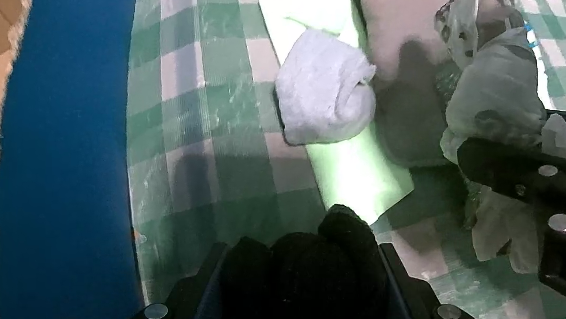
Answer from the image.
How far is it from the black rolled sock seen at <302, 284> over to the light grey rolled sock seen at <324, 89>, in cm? Looks like 9.7 centimetres.
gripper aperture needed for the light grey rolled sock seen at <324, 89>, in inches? That'd be about 2.0 inches.
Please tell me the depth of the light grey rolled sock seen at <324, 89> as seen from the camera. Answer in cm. Estimated at 15.7 centimetres.
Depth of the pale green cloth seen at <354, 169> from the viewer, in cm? Estimated at 18.5 centimetres.
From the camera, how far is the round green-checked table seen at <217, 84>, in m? It's roughly 0.183 metres from the lens.
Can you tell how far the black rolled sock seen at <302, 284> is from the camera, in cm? The black rolled sock seen at <302, 284> sits about 9.5 centimetres away.
